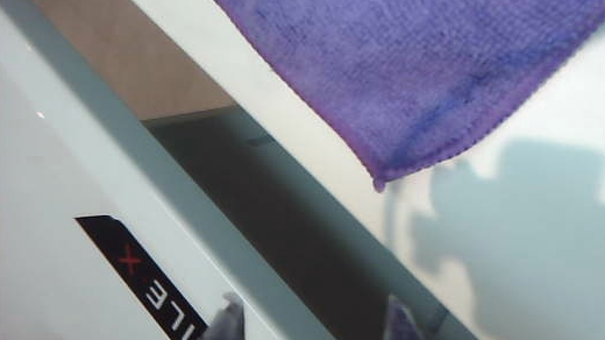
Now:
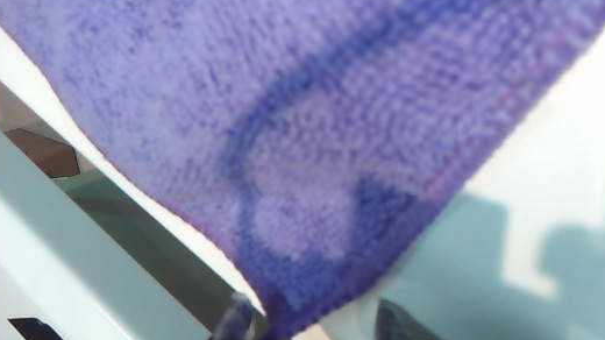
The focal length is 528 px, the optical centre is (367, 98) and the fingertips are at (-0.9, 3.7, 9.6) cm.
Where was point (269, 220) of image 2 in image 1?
[391, 119]
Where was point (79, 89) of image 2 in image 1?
[266, 19]
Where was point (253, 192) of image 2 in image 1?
[386, 95]
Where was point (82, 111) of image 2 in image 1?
[267, 35]
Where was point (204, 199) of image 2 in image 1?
[346, 100]
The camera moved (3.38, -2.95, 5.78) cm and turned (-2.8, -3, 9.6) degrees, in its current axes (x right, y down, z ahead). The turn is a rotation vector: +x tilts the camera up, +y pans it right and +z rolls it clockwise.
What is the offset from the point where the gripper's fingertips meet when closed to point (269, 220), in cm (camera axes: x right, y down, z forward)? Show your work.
In image 1: (391, 119)
Lens distortion: small
Corrected for the turn = (391, 119) rotated by (2.8, 3, -9.6) degrees = (420, 87)
Parallax in x = 420 - 269 = 151 px
Pixels from centre = 420 - 367 = 53 px
Depth = (focal length * move right - pixels from centre * move ahead) / parallax = (528 * 3.38 - 53 * 5.78) / 151 = (1784.64 - 306.34) / 151 = 1478.3 / 151 = 9.8 cm
Right of the camera = (x - centre x) * depth / focal length = (269 - 367) * 9.8 / 528 = -1.8 cm
Down from the camera = (y - centre y) * depth / focal length = (220 - 98) * 9.8 / 528 = 2.3 cm
Offset = (right, down, depth) - fingertips = (-1.8, 2.3, 9.8) - (-0.9, 3.7, 9.6) = (-0.9, -1.4, 0.2) cm
Between the fingers? maybe
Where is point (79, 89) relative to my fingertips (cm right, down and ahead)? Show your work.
In image 1: (266, 19)
Lens distortion: small
Corrected for the turn = (266, 19) rotated by (2.8, 3, -9.6) degrees = (280, 9)
Parallax in x = 280 - 79 = 201 px
Pixels from centre = 280 - 367 = -87 px
Depth = (focal length * move right - pixels from centre * move ahead) / parallax = (528 * 3.38 - (-87) * 5.78) / 201 = (1784.64 - (-502.86)) / 201 = 2287.5 / 201 = 11.4 cm
Right of the camera = (x - centre x) * depth / focal length = (79 - 367) * 11.4 / 528 = -6.2 cm
Down from the camera = (y - centre y) * depth / focal length = (89 - 98) * 11.4 / 528 = -0.2 cm
Offset = (right, down, depth) - fingertips = (-6.2, -0.2, 11.4) - (-0.9, 3.7, 9.6) = (-5.3, -3.9, 1.8) cm
Between the fingers? no
